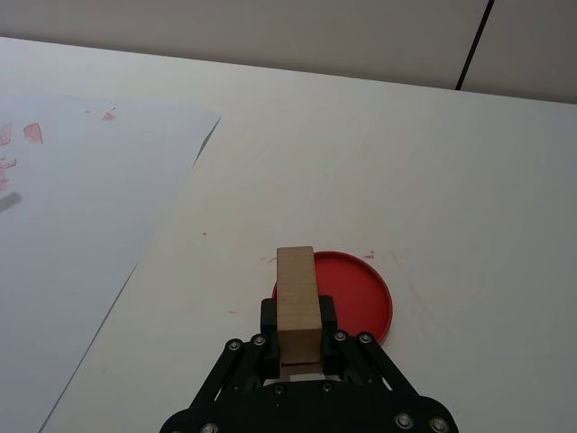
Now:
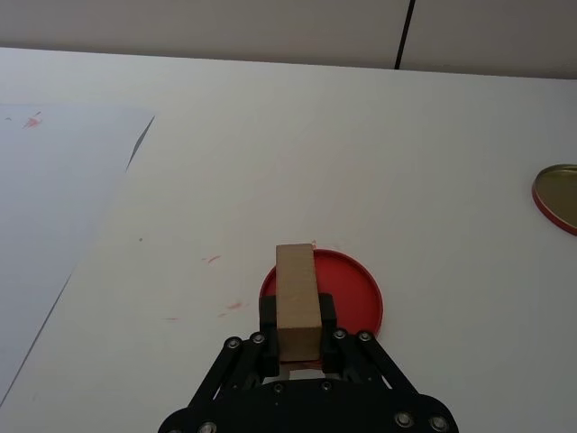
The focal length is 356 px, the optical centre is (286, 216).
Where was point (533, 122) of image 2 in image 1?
out of view
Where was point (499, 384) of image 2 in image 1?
out of view
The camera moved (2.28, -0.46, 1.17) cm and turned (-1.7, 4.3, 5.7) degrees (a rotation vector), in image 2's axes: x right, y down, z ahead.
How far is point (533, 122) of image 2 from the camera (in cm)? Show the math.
Same point in image 1: out of view, so can't triangulate
Depth by eye ≈ 34.8 cm
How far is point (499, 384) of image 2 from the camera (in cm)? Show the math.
Same point in image 1: out of view, so can't triangulate
Depth by eye ≈ 21.0 cm
